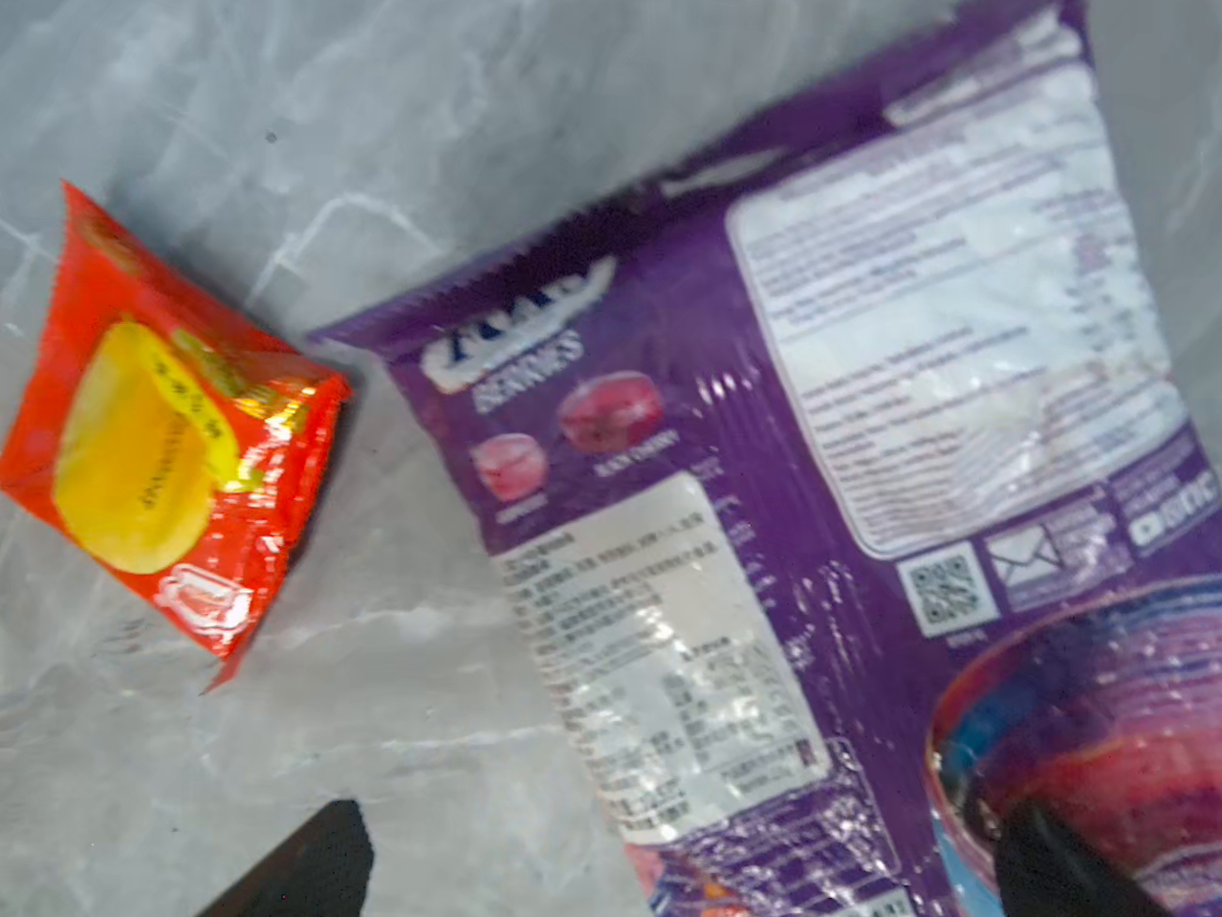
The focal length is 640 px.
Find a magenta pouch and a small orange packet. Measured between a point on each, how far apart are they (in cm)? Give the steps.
Magenta pouch: at (800, 409), depth ~ 9.9 cm
Small orange packet: at (176, 425), depth ~ 16.1 cm
Offset in the image plane ~ 14.5 cm
Depth offset = 16.1 - 9.9 = 6.2 cm
Total distance = sqrt(offset in the image plane**2 + depth offset**2) = sqrt(14.5**2 + 6.2**2) = 15.8 cm
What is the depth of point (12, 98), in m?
0.197
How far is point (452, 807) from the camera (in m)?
0.163
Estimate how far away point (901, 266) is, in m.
0.095
